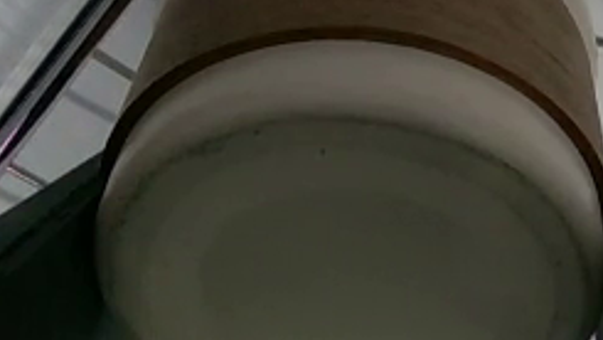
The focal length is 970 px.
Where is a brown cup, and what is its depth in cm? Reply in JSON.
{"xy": [363, 75], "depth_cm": 10.7}
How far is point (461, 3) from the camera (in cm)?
11.8
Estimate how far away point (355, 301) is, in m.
0.120
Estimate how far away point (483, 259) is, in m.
0.115
